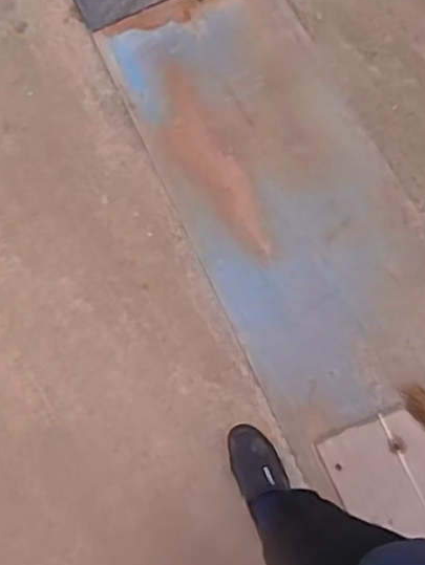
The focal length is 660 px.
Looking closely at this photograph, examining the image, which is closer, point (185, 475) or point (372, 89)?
point (185, 475)

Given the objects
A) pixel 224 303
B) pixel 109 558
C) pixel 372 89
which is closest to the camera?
pixel 109 558

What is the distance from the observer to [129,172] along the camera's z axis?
1564mm

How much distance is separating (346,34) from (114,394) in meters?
1.05

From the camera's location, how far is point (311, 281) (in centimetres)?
140.4

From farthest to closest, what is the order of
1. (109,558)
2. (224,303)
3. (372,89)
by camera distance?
(372,89) > (224,303) > (109,558)

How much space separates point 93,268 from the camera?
1485 millimetres

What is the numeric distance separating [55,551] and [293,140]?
103.7 cm

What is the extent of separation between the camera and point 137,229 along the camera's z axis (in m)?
1.51

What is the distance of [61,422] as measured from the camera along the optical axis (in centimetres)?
137.6

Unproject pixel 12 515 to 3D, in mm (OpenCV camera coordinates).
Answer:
(-406, 474, 1332)

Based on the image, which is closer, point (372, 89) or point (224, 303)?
point (224, 303)

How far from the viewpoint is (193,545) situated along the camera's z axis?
1280 mm

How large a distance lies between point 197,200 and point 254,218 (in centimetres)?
14.2

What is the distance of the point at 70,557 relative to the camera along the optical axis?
51.37 inches

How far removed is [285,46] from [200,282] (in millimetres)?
671

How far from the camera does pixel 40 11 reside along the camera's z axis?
5.654 feet

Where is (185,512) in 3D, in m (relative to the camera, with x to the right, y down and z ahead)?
(-0.054, 0.456, 1.300)

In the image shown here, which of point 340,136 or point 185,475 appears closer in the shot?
point 185,475

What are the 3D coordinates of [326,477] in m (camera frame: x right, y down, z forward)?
(0.227, 0.387, 1.300)

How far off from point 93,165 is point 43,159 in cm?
12.3

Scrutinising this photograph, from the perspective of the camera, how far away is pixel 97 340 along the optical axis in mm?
1428

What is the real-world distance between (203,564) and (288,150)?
918mm
